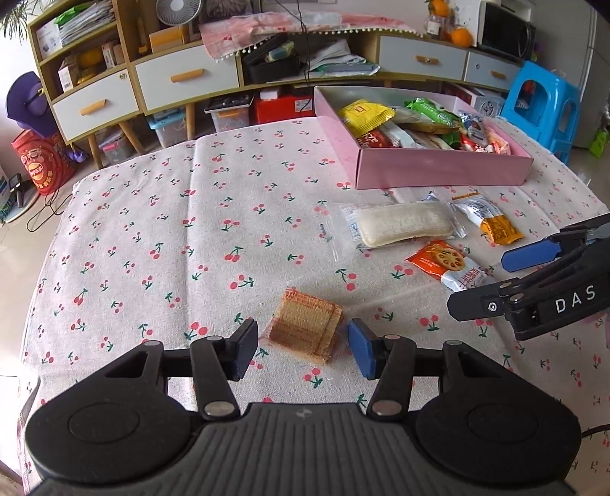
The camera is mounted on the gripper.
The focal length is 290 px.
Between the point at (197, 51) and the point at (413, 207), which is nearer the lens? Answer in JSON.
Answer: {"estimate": "point at (413, 207)"}
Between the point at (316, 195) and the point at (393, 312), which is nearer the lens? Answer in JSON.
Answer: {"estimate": "point at (393, 312)"}
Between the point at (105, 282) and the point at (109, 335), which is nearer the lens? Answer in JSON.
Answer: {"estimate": "point at (109, 335)"}
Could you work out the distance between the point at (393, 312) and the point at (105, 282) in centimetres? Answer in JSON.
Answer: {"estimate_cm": 24.0}
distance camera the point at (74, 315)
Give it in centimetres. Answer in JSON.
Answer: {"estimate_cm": 18.7}
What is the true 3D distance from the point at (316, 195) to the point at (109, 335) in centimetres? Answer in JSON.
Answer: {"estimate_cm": 21.9}
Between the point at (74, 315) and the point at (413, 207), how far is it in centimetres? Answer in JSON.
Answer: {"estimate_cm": 30.8}
